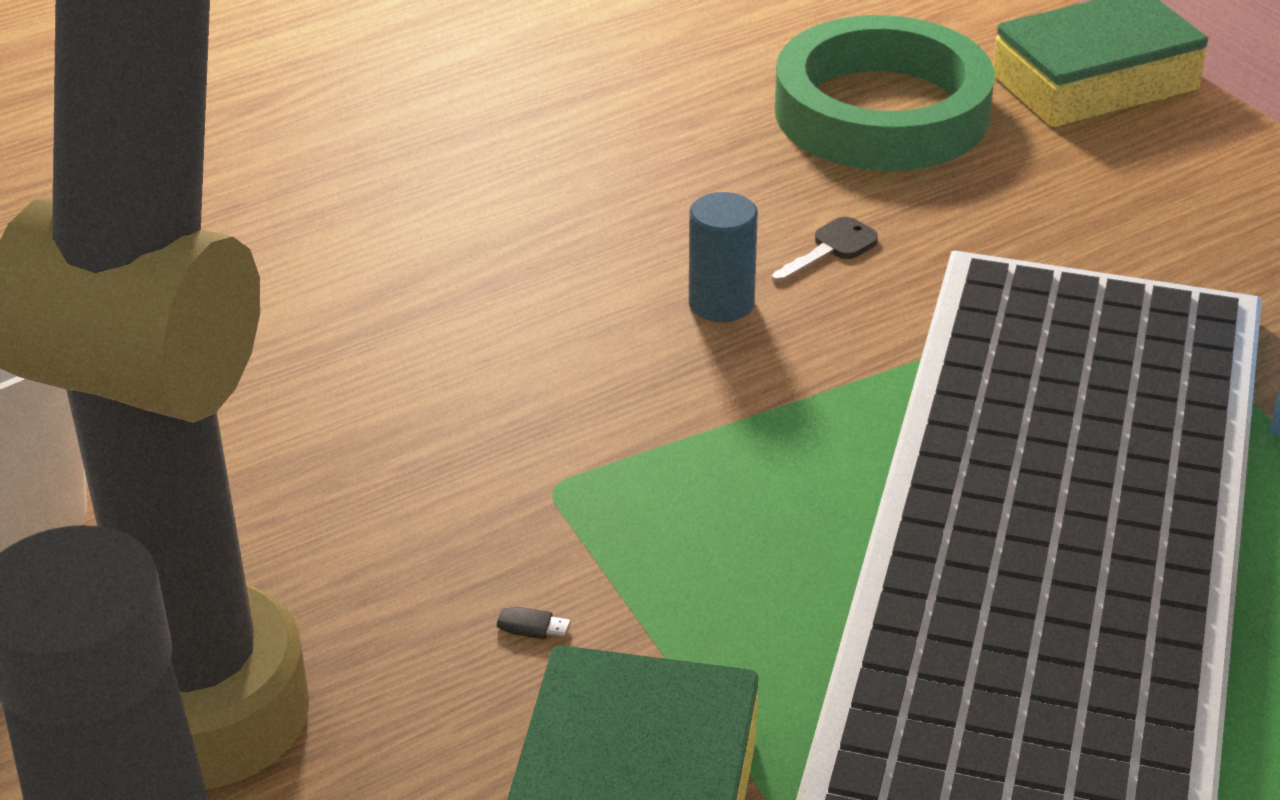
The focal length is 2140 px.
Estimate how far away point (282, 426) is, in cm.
85.2
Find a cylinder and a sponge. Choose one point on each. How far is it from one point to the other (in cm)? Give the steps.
Cylinder: at (722, 256), depth ~ 88.0 cm
Sponge: at (1098, 58), depth ~ 101.1 cm
Difference across the image ~ 20.9 cm
Depth difference = 101.1 - 88.0 = 13.1 cm
Distance = sqrt(difference across the image**2 + depth difference**2) = sqrt(20.9**2 + 13.1**2) = 24.7 cm
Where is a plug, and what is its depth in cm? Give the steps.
Position in the image: (532, 623)
Edge pixels: (498, 617), (568, 629)
Apparent size = sqrt((568 - 498)**2 + (629 - 617)**2) = 71 px
True size ~ 2.5 cm
Distance = focal length * true size / apparent size = 2140 * 2.5 / 71 = 75.4 cm
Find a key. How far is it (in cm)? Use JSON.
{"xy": [834, 242], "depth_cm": 94.2}
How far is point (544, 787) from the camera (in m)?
0.67
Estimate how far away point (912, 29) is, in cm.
104.5
